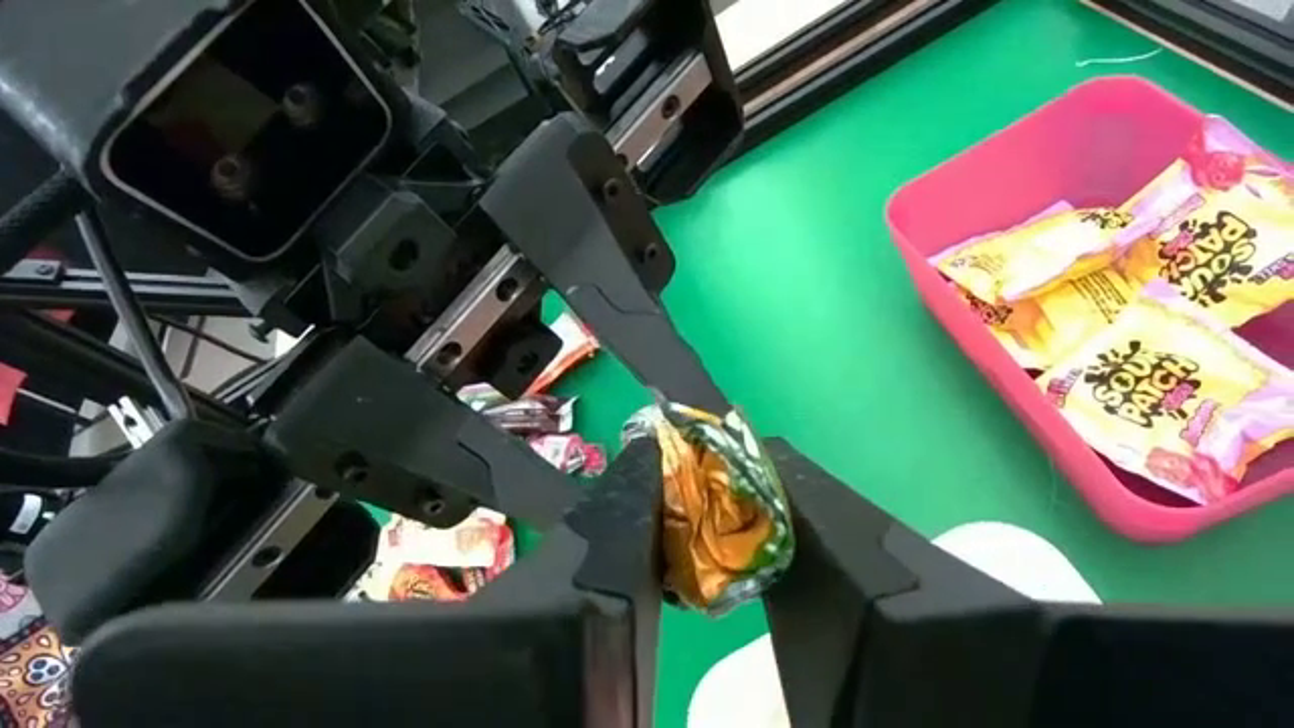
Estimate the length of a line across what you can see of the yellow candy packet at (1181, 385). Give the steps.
Physical size ≈ 7.5 cm
Opposite edges: (1123, 467), (1225, 326)
Size in pixels = √((1225 - 1123)² + (467 - 326)²) = 174 px
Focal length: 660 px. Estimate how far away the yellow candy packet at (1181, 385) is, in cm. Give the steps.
Depth = focal length · physical size / size in pixels = 660 · 7.5 / 174 = 28.4 cm
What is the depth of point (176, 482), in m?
0.128
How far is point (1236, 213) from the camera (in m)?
0.263
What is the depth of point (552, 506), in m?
0.122
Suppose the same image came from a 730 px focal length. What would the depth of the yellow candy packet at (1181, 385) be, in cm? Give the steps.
Depth = focal length · physical size / size in pixels = 730 · 7.5 / 174 = 31.5 cm
